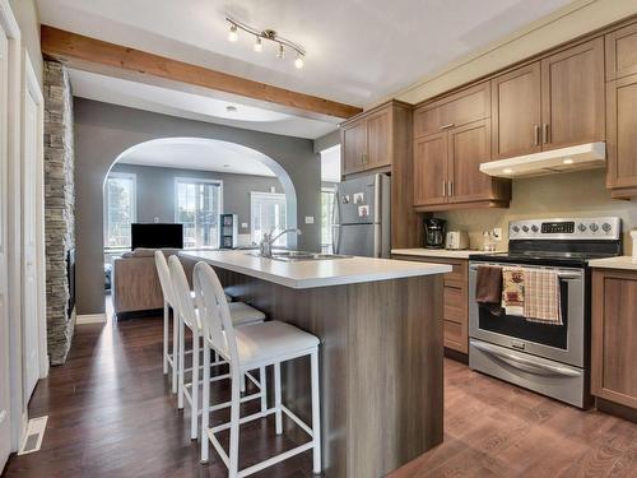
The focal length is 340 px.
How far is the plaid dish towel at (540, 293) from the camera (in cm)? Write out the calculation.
Edges: (542, 268), (543, 323)
True size: about 35.0 cm
Size in pixels = sqrt((543 - 542)^2 + (323 - 268)^2) = 55 px
Depth = focal length * true size / size in pixels = 340 * 35.0 / 55 = 216.4 cm
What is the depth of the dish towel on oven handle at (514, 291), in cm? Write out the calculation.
Edges: (513, 267), (512, 315)
True size: about 33.0 cm
Size in pixels = sqrt((513 - 512)^2 + (315 - 267)^2) = 48 px
Depth = focal length * true size / size in pixels = 340 * 33.0 / 48 = 233.8 cm
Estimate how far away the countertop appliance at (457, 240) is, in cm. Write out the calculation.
Edges: (445, 240), (469, 240)
True size: about 23.7 cm
Size in pixels = 469 - 445 = 24 px
Depth = focal length * true size / size in pixels = 340 * 23.7 / 24 = 335.8 cm
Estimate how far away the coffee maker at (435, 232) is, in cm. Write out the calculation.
Edges: (434, 217), (434, 248)
True size: about 32.8 cm
Size in pixels = 248 - 217 = 31 px
Depth = focal length * true size / size in pixels = 340 * 32.8 / 31 = 359.7 cm
